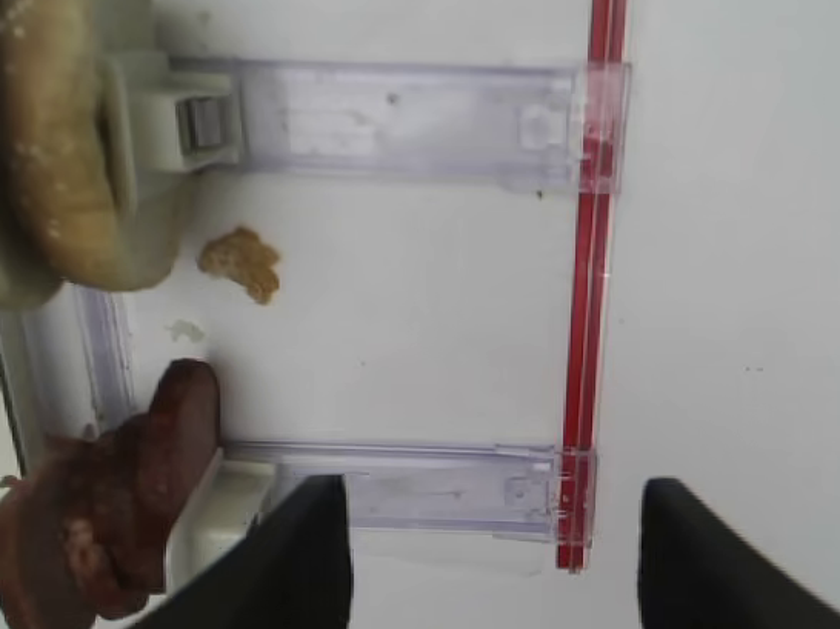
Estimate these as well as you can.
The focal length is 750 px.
Under 7 cm from my fingertips to the meat patties? Reply YES or NO.
NO

Check the distance from my fingertips to the crumb.
about 16.1 cm

